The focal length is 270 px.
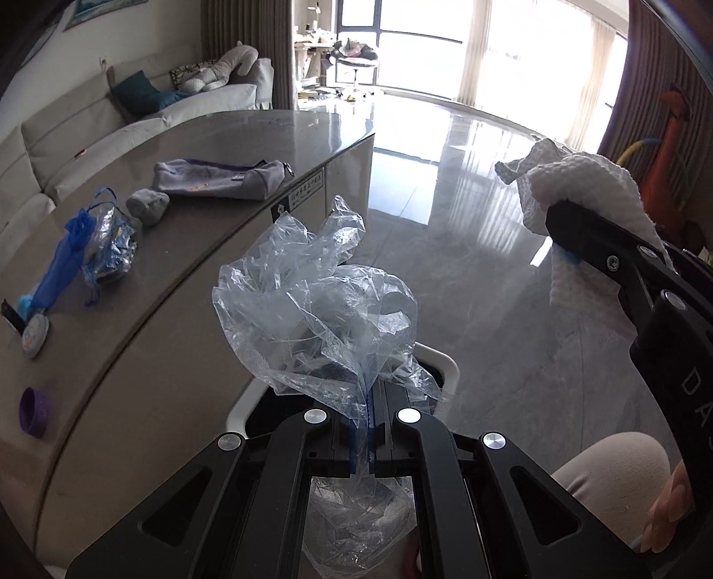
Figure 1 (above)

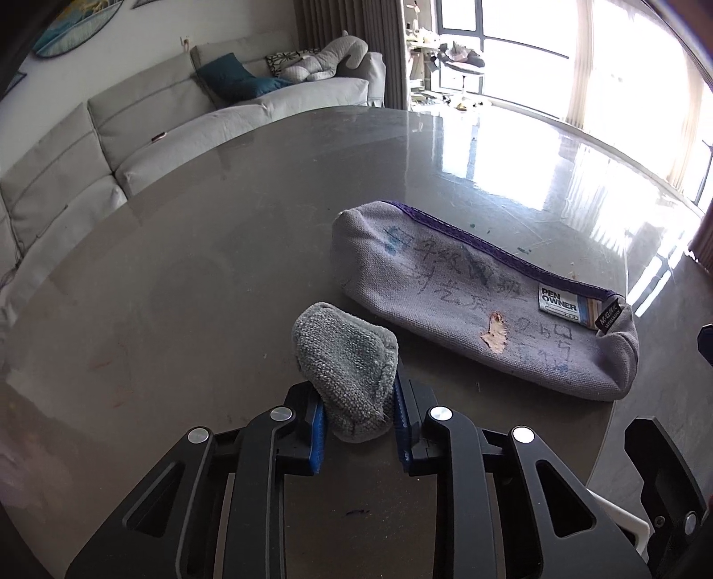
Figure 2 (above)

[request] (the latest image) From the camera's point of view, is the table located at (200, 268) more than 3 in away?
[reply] Yes.
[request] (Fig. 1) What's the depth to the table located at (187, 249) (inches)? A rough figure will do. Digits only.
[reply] 9
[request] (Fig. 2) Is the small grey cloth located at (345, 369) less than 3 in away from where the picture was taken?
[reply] No.
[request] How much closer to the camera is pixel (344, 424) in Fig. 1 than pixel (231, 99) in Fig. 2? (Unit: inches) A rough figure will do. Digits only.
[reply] 43
